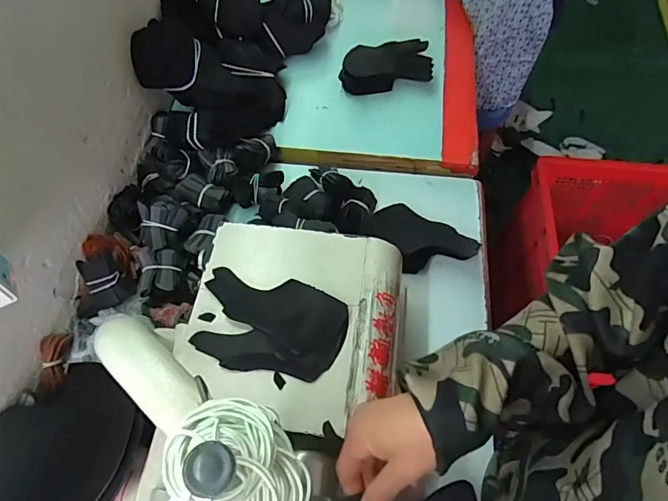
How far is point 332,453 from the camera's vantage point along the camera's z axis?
0.405m

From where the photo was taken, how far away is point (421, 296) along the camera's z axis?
64.1 centimetres

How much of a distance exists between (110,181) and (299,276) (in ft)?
1.140

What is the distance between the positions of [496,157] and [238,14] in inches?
51.16

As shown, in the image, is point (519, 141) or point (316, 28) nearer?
point (316, 28)

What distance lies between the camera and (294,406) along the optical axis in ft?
1.394

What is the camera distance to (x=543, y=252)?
109.5 cm

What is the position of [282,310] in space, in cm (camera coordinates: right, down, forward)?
(-5.4, 6.3, 46.9)

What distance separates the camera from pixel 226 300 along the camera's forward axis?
47.7cm

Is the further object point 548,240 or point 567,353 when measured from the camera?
point 548,240

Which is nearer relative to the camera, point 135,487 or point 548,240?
point 135,487

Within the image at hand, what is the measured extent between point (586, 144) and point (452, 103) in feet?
3.412

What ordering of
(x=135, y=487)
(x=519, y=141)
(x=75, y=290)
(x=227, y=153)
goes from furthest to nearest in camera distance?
(x=519, y=141) > (x=227, y=153) > (x=75, y=290) > (x=135, y=487)

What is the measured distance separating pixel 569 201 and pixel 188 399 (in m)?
1.080

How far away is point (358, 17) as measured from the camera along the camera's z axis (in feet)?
3.214

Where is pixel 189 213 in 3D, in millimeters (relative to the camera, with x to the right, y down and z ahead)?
(-216, -55, 676)

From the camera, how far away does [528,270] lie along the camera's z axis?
1085 millimetres

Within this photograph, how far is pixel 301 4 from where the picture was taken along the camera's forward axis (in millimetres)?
848

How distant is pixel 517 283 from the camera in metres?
1.080

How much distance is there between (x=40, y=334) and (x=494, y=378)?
0.499 m

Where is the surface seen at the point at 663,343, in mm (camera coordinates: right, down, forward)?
(238, 67, 326)

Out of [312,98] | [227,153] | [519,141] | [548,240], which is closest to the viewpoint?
[227,153]

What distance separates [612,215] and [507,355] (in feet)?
3.118
